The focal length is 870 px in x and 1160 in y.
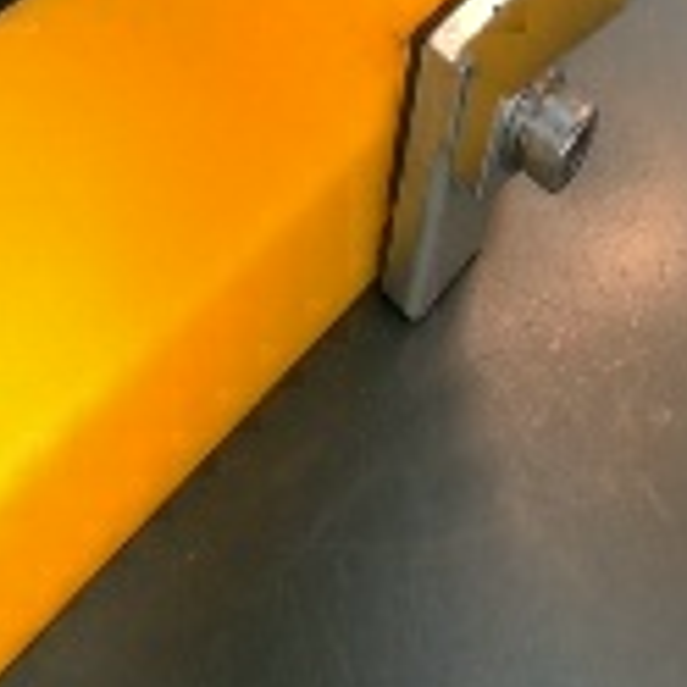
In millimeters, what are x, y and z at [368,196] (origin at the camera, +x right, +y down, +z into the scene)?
(3, -15, 117)

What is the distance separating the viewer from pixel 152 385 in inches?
3.86

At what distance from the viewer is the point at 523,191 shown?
0.152 meters

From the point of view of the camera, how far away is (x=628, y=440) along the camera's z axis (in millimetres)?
132

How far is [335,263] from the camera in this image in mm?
120

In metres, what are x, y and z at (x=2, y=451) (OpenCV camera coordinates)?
(-0.035, 0.008, 0.087)

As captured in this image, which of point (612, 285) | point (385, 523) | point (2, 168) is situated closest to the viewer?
point (2, 168)

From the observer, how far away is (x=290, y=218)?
0.347ft

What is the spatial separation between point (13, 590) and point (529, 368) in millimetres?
79

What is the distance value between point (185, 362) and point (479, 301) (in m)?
0.057

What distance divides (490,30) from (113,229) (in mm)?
47

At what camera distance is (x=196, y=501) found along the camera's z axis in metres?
0.122

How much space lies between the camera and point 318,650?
0.114 m

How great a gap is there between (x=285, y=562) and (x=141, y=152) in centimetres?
4.6

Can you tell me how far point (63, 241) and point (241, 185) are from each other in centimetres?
2.2

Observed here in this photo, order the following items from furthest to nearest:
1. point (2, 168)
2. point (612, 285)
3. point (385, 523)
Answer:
point (612, 285)
point (385, 523)
point (2, 168)

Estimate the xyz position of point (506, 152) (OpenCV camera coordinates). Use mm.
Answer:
(21, -18, 113)

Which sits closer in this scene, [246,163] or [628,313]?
[246,163]

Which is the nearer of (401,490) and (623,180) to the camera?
(401,490)

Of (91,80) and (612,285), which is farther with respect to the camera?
(612,285)

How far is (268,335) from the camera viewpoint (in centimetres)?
11.5

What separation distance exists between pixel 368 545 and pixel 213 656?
24 mm

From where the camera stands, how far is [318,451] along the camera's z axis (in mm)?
127
